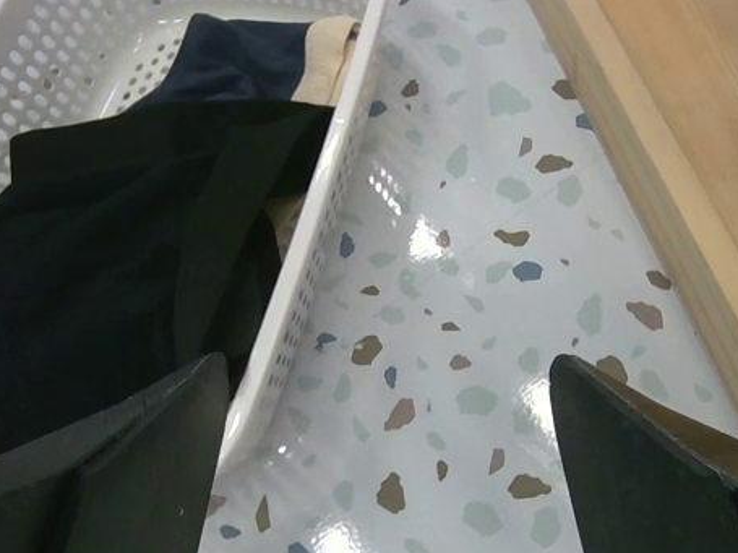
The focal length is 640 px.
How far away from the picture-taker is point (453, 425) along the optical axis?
32.9 cm

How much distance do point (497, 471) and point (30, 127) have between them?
35.0cm

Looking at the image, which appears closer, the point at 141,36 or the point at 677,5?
the point at 677,5

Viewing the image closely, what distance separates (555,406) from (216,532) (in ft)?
0.83

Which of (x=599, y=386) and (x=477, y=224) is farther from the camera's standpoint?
(x=477, y=224)

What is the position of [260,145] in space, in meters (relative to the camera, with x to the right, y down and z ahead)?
(-0.050, -0.060, 0.297)

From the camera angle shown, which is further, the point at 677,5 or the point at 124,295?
the point at 677,5

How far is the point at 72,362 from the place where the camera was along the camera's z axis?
0.30 m

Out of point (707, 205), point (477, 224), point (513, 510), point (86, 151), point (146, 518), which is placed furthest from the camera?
point (477, 224)

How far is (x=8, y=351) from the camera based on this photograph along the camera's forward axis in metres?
0.30

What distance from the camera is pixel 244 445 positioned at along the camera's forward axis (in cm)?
28.1

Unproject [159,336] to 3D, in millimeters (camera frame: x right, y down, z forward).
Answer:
(-97, 28, 298)

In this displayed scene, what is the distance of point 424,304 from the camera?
356 mm

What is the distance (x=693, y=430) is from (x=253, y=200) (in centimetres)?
21.8

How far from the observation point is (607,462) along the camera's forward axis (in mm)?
107

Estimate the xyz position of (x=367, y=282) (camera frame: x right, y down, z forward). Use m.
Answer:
(-0.001, 0.004, 0.367)

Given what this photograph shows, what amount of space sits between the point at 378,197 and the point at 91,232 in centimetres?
16.0

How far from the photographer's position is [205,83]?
0.40m

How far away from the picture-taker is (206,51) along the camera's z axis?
1.317ft

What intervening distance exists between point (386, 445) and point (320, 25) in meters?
0.24

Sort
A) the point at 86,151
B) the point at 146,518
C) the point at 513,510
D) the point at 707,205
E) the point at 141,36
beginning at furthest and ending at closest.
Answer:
1. the point at 141,36
2. the point at 86,151
3. the point at 513,510
4. the point at 707,205
5. the point at 146,518

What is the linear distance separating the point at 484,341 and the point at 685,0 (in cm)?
24.3

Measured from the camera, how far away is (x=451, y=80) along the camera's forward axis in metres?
0.40
